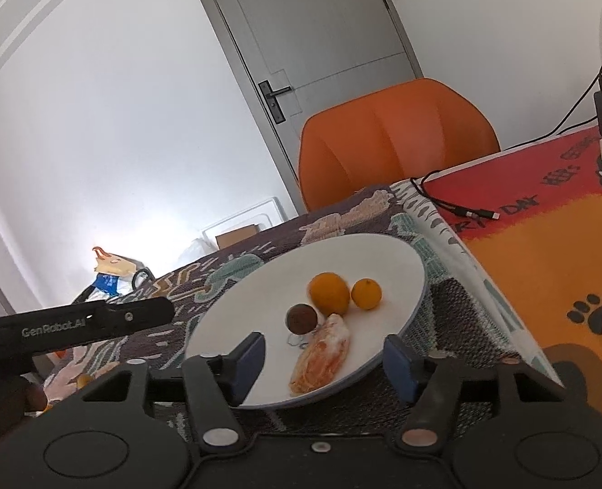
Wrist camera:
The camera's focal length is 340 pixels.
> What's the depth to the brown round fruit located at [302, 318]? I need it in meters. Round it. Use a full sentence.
The camera is separated from the brown round fruit located at [302, 318] by 0.26 m.
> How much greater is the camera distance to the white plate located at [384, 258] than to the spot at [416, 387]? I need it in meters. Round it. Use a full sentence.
The camera's distance to the white plate located at [384, 258] is greater than its distance to the spot at [416, 387] by 0.20 m.
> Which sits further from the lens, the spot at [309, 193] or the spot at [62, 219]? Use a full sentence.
Of the spot at [62, 219] and the spot at [309, 193], the camera is farther from the spot at [62, 219].
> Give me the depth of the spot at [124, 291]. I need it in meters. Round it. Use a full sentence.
Relative to the camera, the spot at [124, 291] sits at a depth of 1.79 m.
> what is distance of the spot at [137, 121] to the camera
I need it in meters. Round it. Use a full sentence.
Measured from the camera, the spot at [137, 121] is 1.66 m away.
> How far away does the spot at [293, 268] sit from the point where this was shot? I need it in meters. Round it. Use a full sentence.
The camera sees the spot at [293, 268] at a depth of 0.35 m.
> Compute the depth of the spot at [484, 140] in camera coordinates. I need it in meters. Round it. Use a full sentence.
Relative to the camera, the spot at [484, 140] sits at a depth of 0.66 m.
